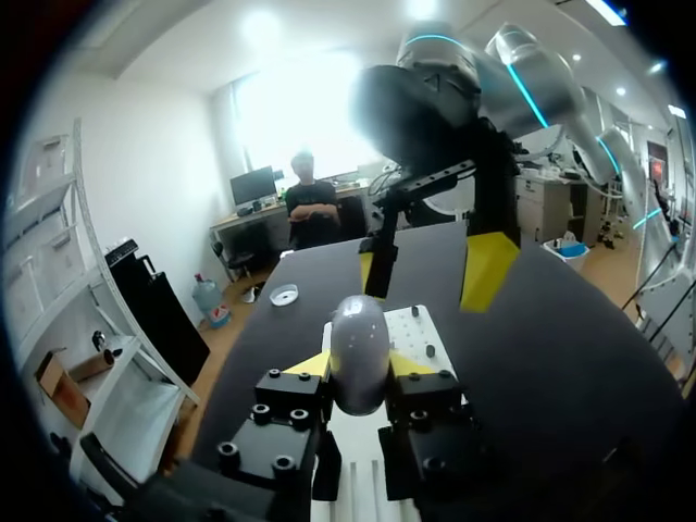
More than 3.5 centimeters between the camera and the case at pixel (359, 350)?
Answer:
yes
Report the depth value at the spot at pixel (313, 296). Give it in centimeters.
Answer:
44.5 centimeters, roughly.
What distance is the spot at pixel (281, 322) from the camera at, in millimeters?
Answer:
It's about 386 millimeters away.
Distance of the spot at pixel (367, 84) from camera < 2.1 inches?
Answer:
no
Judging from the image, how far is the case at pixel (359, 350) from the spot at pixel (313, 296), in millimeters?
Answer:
I'd say 380 millimeters.
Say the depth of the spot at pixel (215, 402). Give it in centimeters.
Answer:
Estimated at 23.3 centimeters.
